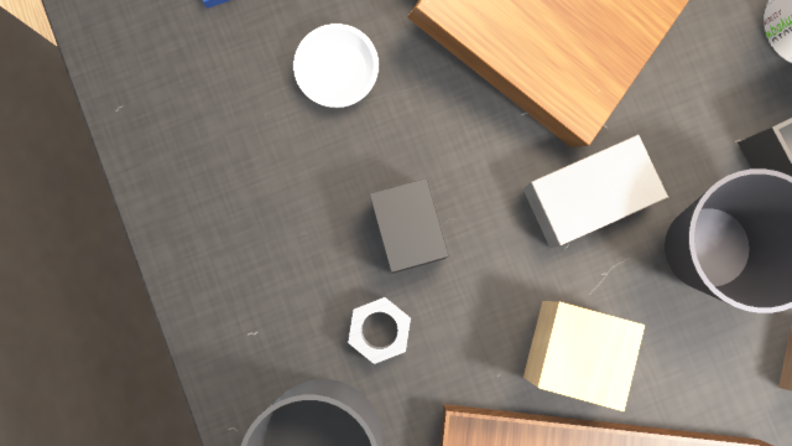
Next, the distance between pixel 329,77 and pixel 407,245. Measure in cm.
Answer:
13.9
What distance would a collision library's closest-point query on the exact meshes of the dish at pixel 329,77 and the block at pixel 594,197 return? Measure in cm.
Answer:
12.7
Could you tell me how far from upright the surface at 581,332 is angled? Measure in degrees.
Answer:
90
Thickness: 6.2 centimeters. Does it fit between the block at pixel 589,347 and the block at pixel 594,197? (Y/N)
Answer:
N.
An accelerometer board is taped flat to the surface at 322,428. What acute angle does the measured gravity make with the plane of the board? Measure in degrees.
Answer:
90
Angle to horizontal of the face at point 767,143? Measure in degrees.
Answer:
90
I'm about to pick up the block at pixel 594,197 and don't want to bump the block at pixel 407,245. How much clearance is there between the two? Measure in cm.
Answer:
6.6
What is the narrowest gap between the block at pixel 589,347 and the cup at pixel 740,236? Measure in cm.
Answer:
4.2
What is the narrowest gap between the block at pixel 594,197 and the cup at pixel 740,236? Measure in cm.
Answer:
1.4
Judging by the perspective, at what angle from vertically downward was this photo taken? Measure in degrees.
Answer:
5
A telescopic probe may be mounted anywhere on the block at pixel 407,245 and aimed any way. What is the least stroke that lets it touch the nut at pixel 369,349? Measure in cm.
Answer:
1.7
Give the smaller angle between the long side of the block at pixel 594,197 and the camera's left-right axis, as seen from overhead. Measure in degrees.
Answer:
24
